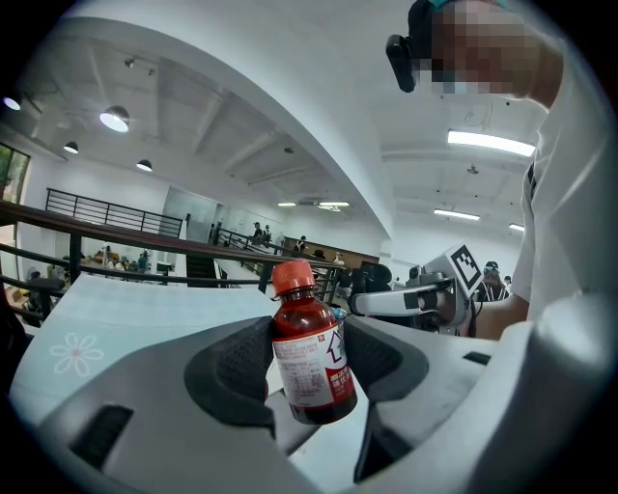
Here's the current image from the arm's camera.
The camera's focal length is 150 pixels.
Am I right that the bottle is closer to the camera than the surface at (186, 315), or not? Return a boolean. Not visible? Then just say missing.
Answer: True
Find the depth of the surface at (217, 125). [feet]
Answer: The depth is 9.4ft.
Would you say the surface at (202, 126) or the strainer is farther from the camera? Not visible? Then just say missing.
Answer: missing
